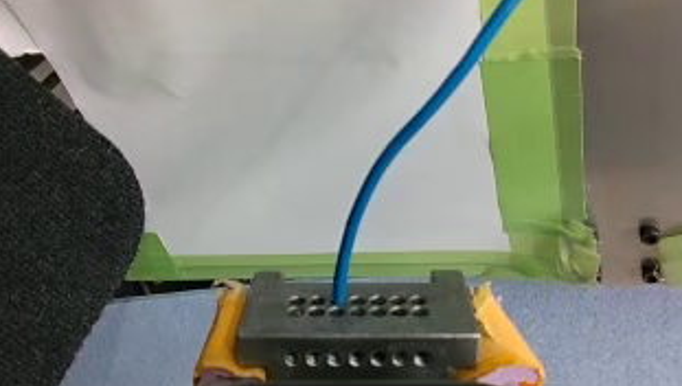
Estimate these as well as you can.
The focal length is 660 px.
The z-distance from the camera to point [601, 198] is 0.343 metres.
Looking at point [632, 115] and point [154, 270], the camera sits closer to point [632, 115].
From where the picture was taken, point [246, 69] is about 0.353 metres away.
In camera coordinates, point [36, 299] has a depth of 0.391 metres.
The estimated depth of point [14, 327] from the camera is 0.377 metres.
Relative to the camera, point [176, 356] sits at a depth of 0.507 metres.
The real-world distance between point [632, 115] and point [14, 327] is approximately 0.347 metres.
